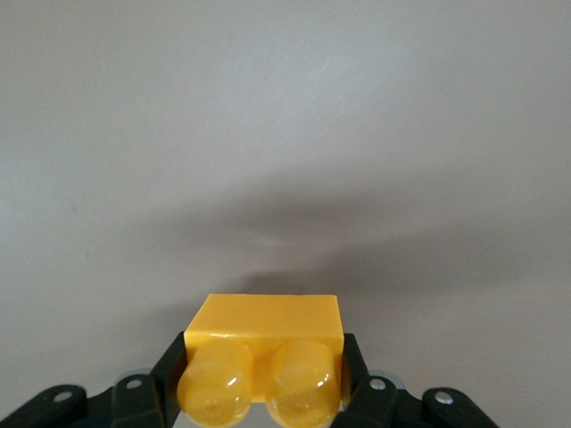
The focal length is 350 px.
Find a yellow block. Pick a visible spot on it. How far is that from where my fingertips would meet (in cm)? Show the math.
Where the fingertips would meet: pixel (266, 348), depth ≈ 16.4 cm
Yellow block: pixel (264, 325), depth ≈ 13.4 cm
Ahead = object depth − fingertip depth = 13.4 − 16.4 = -3.0 cm
Right of the fingertips ≈ 0.1 cm
Down from the fingertips ≈ -2.0 cm
Straight-line distance = √(ahead² + right² + down²) = √((-3.0)² + 0.1² + (-2.0)²) = 3.6 cm
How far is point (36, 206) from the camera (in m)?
0.22
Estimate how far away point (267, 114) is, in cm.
20.6
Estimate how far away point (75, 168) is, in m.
0.21
